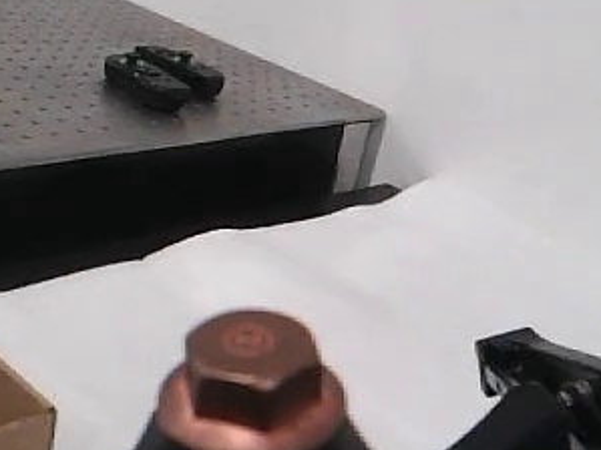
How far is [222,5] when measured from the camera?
112.0cm

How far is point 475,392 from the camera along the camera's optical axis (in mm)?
633

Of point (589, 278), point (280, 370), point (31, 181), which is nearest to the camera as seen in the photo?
point (280, 370)

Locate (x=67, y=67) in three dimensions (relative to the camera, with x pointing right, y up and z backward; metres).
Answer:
(-0.214, 0.145, -0.897)

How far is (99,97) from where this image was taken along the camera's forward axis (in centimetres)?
83.9

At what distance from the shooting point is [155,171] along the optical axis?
0.77 m

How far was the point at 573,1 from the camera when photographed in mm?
854

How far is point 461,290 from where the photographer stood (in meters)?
0.77

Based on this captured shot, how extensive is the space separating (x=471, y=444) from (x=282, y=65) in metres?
0.85

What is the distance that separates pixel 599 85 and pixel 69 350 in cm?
51.5

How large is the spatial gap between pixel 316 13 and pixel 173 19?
0.722 ft

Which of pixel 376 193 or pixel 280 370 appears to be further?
pixel 376 193

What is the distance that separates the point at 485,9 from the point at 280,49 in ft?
0.83

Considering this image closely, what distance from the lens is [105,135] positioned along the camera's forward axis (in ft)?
2.48

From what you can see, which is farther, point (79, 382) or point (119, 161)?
point (119, 161)

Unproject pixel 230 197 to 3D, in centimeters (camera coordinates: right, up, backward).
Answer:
(-6.1, 2.4, -85.5)

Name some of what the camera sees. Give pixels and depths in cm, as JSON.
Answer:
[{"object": "copper-coloured metal bolt", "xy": [250, 368], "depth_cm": 9.8}]

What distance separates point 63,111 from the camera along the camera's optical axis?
78.1 centimetres
